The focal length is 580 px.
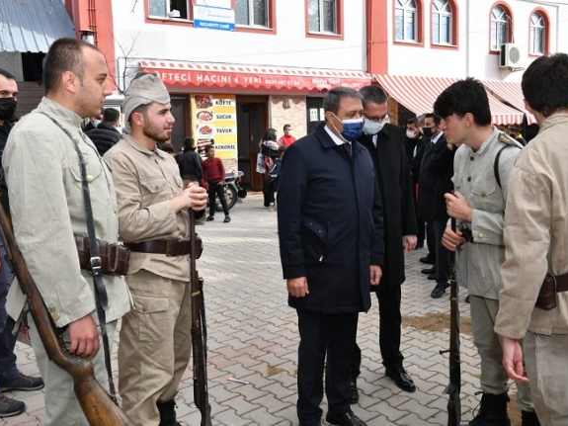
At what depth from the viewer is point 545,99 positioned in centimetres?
242

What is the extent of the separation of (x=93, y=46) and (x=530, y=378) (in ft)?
7.74

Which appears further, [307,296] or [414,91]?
[414,91]

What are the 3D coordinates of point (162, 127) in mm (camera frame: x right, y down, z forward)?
(-690, -483, 3306)

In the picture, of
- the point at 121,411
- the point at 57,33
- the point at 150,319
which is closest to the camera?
the point at 121,411

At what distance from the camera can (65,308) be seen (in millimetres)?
2266

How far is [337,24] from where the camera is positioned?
1695 centimetres

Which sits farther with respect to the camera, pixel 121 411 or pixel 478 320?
pixel 478 320

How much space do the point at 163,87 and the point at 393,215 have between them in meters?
1.82

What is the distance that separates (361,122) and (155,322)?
1682mm

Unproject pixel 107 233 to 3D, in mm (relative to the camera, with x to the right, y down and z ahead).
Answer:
(-773, 91, 2552)

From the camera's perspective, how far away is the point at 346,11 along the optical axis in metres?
16.9

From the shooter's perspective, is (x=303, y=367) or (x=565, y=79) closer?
(x=565, y=79)

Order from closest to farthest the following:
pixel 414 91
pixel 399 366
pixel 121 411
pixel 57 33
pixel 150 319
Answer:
1. pixel 121 411
2. pixel 150 319
3. pixel 399 366
4. pixel 57 33
5. pixel 414 91

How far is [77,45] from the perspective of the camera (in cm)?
251

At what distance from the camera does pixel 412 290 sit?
6.86 metres

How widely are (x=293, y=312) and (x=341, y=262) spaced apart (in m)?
2.68

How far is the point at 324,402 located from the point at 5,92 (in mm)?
2990

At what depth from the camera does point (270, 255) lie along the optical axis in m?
9.05

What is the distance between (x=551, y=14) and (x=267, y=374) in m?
21.9

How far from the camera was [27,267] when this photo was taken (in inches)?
89.8

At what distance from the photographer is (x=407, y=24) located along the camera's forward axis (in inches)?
726

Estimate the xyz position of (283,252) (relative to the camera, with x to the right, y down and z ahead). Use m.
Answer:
(-0.01, 0.23, 3.40)
